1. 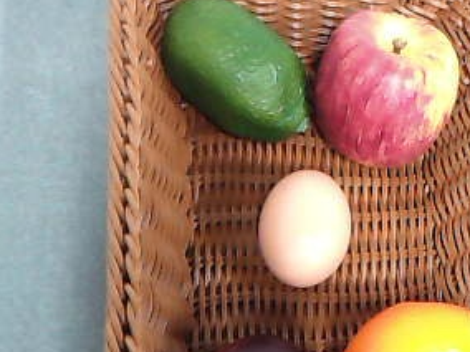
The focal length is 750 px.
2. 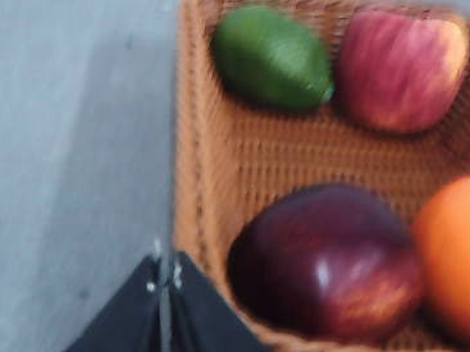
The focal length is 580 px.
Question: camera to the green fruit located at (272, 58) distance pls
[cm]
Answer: 34.3

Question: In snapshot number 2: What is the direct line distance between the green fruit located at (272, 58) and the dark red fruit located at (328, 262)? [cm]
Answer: 17.3

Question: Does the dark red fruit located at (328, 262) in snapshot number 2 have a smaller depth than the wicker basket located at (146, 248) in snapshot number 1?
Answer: Yes.

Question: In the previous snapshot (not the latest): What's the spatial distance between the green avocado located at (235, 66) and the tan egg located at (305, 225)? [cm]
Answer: 8.4

